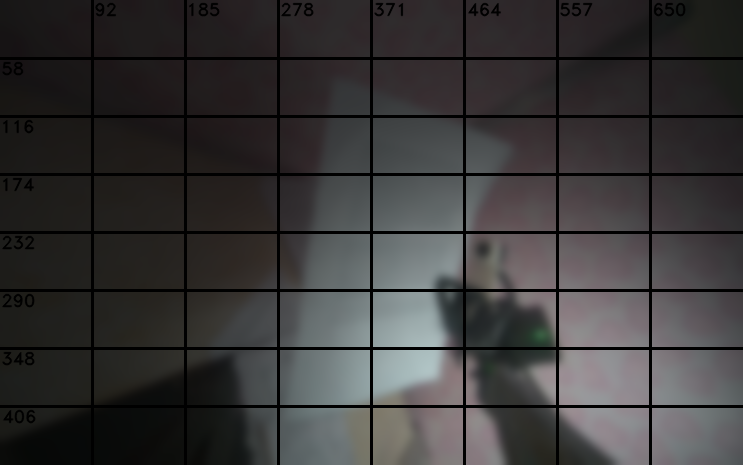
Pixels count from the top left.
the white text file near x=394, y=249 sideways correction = 3.5 cm to the right
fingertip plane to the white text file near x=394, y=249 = 17.1 cm
